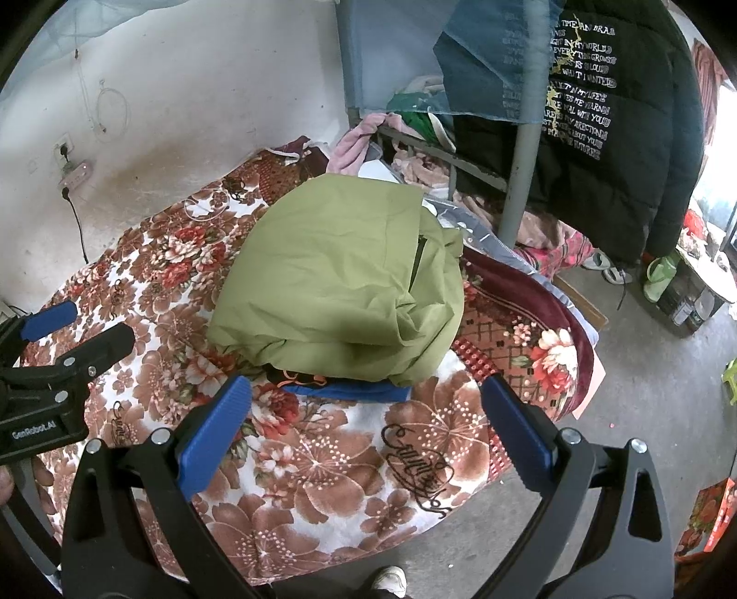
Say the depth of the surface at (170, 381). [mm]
532 mm.
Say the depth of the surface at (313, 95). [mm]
929 mm.
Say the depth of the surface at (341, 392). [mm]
465 mm.
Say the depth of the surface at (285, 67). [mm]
795 mm.
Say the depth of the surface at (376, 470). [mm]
388 mm.
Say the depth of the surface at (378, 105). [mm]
1047 mm.
